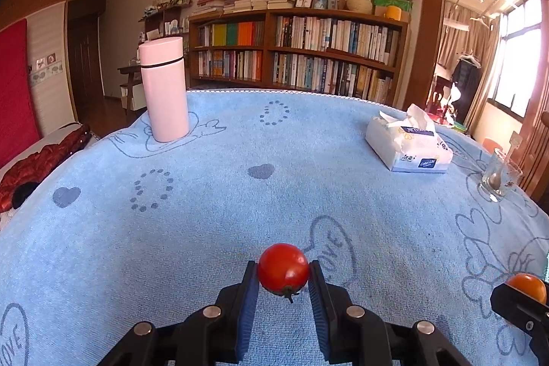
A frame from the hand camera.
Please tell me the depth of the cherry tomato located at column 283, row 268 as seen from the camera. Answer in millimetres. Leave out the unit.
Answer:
108
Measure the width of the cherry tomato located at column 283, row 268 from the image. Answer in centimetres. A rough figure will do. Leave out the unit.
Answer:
3
